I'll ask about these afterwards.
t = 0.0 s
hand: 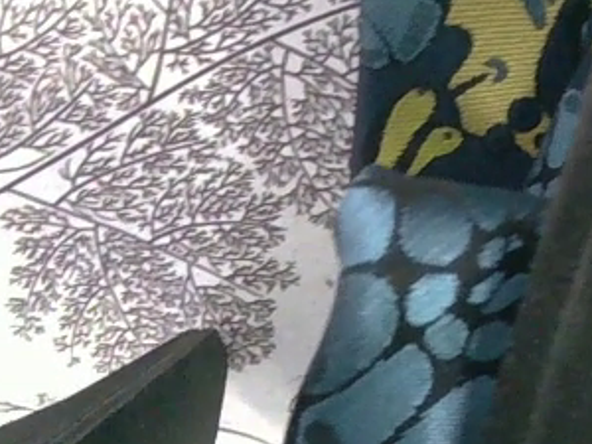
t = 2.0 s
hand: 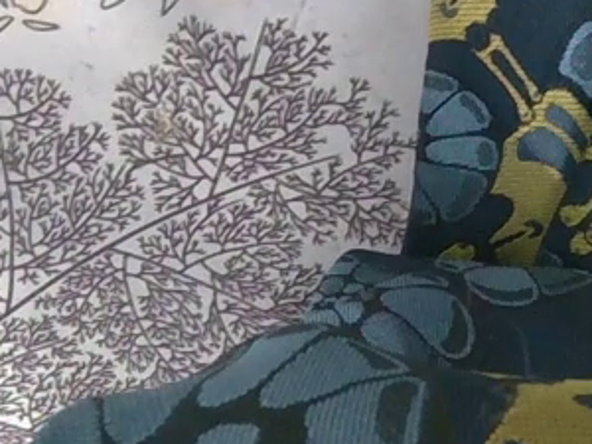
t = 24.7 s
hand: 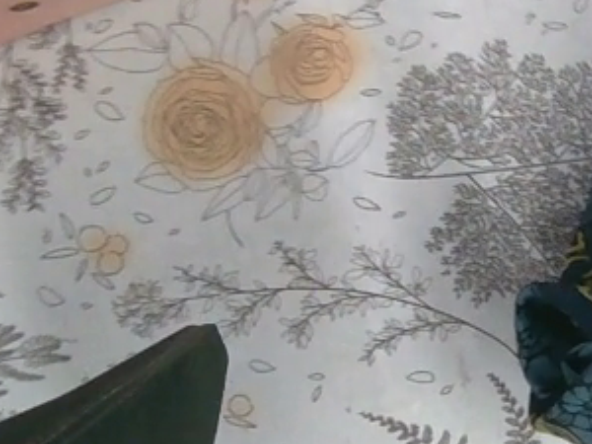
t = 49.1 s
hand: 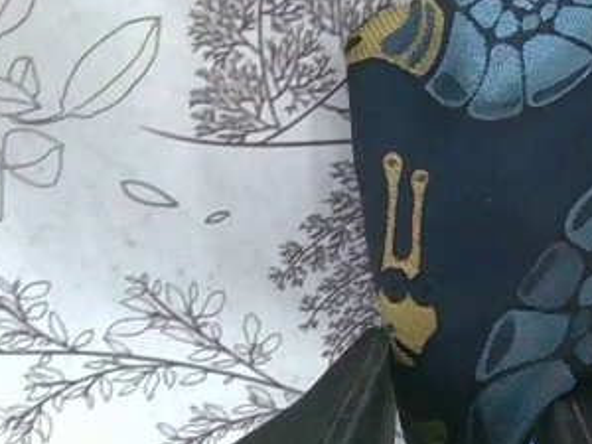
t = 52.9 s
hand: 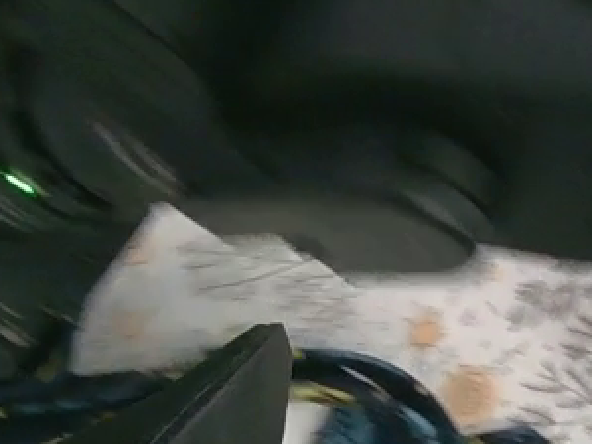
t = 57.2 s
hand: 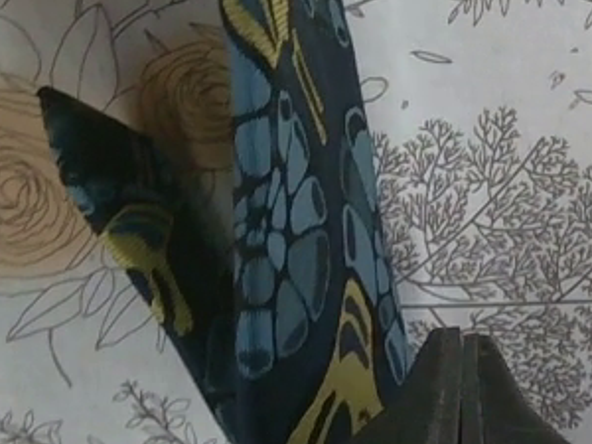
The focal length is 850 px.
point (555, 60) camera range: 18 centimeters
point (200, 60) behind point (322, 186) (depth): 4 centimeters
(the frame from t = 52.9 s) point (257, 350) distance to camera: 14 centimeters
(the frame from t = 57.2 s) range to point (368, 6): 18 centimeters
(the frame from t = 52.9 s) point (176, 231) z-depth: 38 centimeters
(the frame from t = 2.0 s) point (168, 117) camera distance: 14 centimeters
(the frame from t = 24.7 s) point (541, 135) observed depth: 27 centimeters
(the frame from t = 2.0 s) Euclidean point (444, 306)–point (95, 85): 7 centimeters
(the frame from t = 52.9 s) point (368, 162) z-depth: 13 centimeters
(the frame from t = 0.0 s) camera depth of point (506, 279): 7 centimeters
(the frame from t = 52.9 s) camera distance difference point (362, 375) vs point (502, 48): 23 centimeters
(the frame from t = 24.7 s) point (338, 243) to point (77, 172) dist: 9 centimeters
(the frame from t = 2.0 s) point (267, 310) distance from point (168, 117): 4 centimeters
